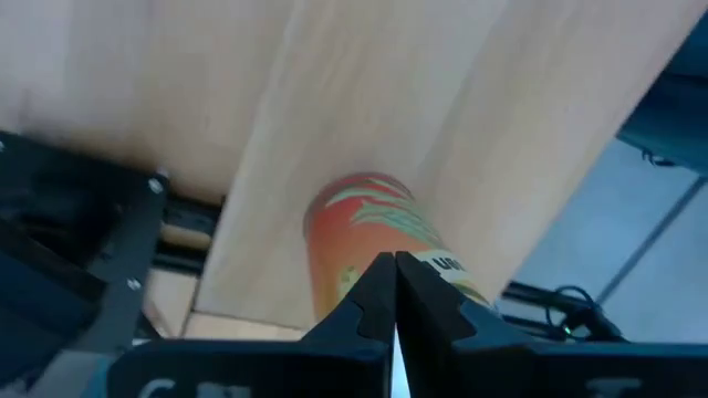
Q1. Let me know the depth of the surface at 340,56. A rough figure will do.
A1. 16 cm

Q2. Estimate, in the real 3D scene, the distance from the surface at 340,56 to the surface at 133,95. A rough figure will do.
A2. 21 cm

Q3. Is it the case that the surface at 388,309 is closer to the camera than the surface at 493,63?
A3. yes

